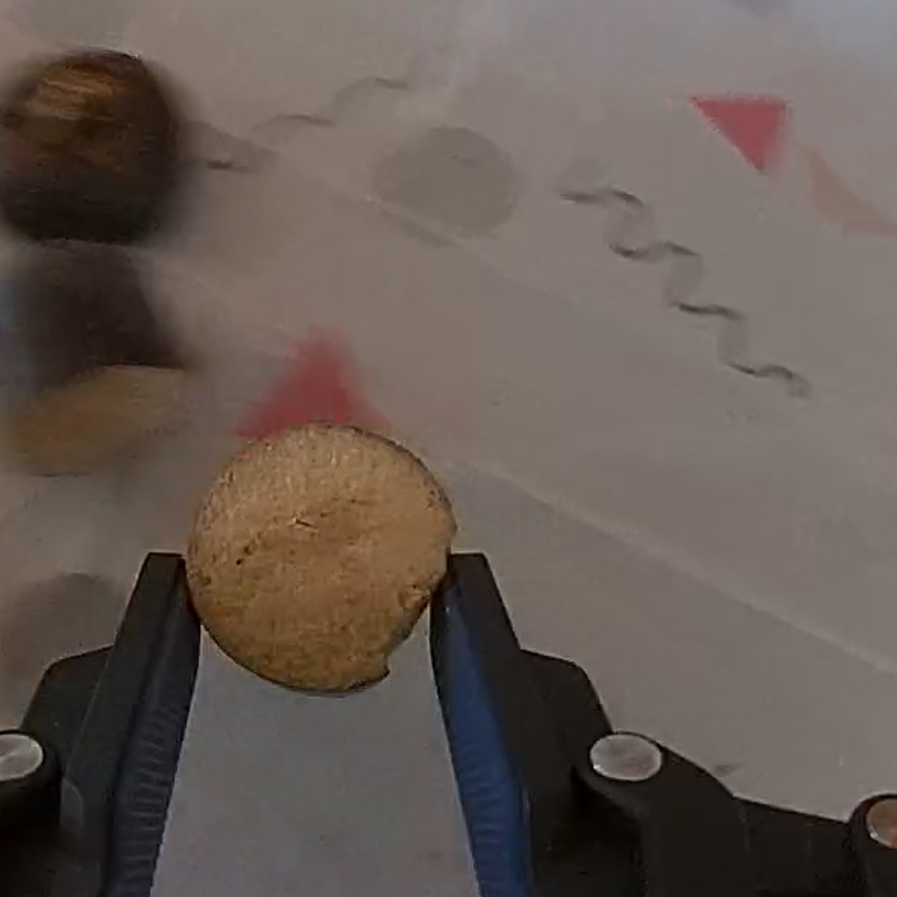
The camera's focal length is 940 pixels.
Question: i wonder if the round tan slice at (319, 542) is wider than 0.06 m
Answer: No

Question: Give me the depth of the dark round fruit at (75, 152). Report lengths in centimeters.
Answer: Approx. 17.5 cm

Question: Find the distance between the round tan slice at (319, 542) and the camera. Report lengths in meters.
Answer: Approx. 0.111 m

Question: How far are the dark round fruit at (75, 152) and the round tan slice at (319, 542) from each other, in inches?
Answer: Approx. 3.9 in

